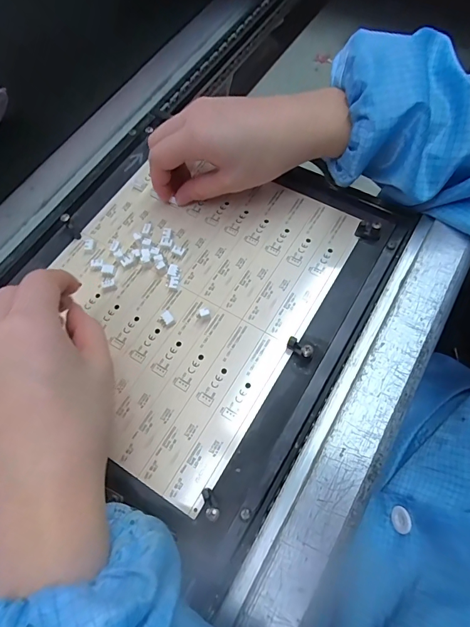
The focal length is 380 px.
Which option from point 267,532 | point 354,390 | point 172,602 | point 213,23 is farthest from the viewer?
point 213,23

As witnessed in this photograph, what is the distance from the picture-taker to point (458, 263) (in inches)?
11.42

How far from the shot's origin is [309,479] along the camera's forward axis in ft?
0.771

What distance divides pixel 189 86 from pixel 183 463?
1.260 feet

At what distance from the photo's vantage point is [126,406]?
0.267m

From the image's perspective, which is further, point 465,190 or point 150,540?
point 465,190

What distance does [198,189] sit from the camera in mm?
310

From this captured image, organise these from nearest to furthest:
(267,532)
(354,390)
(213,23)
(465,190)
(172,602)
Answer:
(172,602) < (267,532) < (354,390) < (465,190) < (213,23)

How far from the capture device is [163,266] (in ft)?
0.994

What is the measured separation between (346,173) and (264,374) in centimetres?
16.4

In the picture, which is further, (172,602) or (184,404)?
(184,404)

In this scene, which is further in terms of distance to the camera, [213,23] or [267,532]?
[213,23]

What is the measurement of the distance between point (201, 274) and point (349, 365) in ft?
0.441

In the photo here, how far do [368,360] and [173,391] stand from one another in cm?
13.9

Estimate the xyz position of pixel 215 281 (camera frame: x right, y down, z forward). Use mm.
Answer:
(-15, -26, 306)

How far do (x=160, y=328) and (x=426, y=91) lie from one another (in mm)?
239

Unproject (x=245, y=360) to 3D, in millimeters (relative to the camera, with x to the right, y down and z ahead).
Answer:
(8, 34, 278)

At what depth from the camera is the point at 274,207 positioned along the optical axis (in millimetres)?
334

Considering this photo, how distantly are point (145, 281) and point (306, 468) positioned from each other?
184mm

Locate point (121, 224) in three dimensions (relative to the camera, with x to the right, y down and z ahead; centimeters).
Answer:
(-10.0, -7.9, 33.5)

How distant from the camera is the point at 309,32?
56.9cm

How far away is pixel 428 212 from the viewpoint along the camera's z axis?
312 millimetres

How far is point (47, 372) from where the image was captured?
178 millimetres
